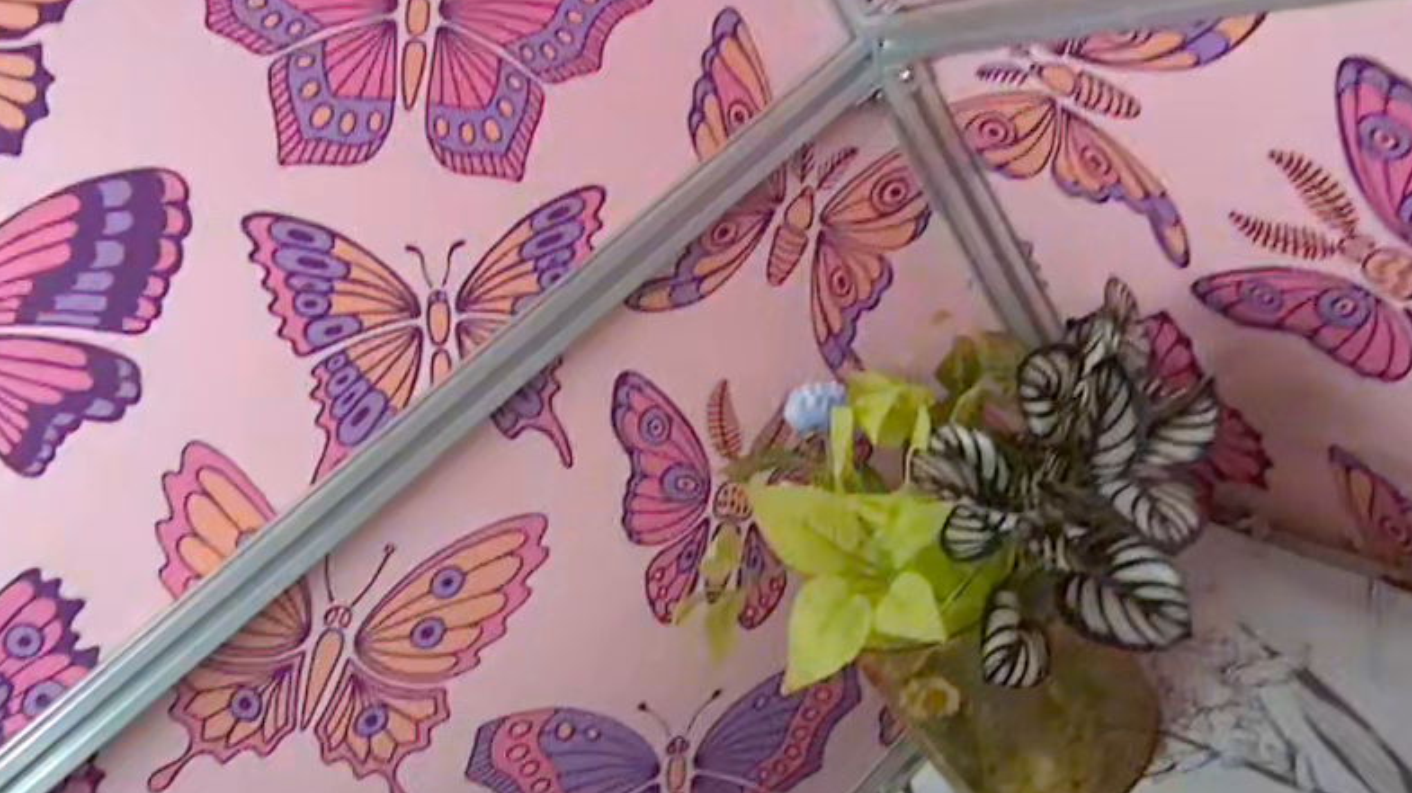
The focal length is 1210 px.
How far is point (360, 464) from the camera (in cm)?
74.1
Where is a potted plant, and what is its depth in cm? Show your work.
Pixel: (979, 509)
Opposite edges: (788, 661), (1204, 515)
Apparent size = sqrt((1204 - 788)^2 + (661 - 515)^2) = 441 px
Real size ≈ 21.3 cm
Depth = focal length * real size / apparent size = 1210 * 21.3 / 441 = 58.4 cm
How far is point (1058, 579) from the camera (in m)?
0.630
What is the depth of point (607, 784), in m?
0.848
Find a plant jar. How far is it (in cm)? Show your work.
Pixel: (1040, 756)
Opposite edges: (919, 746), (1158, 716)
Apparent size = sqrt((1158 - 919)^2 + (746 - 716)^2) = 241 px
Real size ≈ 14.9 cm
Depth = focal length * real size / apparent size = 1210 * 14.9 / 241 = 74.8 cm
